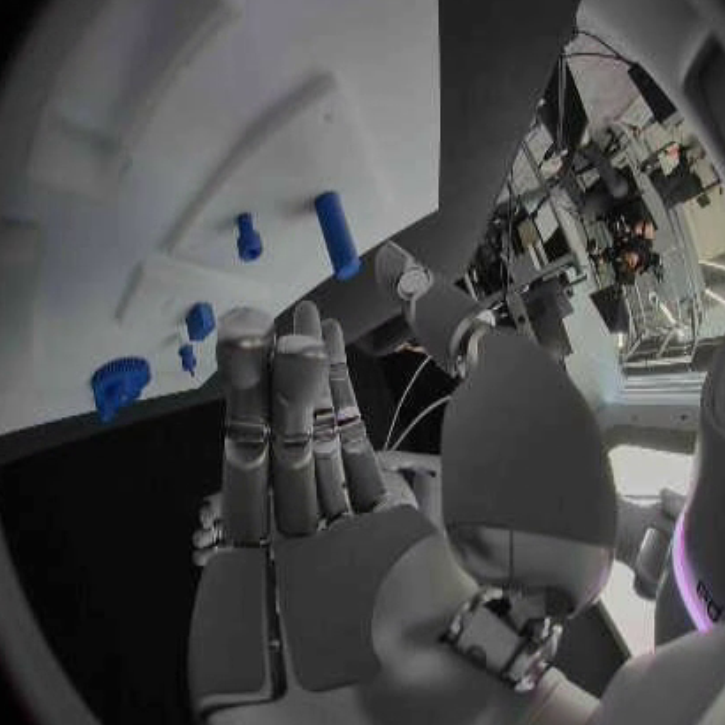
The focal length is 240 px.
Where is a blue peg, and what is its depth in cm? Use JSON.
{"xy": [338, 236], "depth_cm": 12.5}
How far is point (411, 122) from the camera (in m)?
0.107
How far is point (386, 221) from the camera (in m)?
0.199
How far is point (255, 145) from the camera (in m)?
0.074
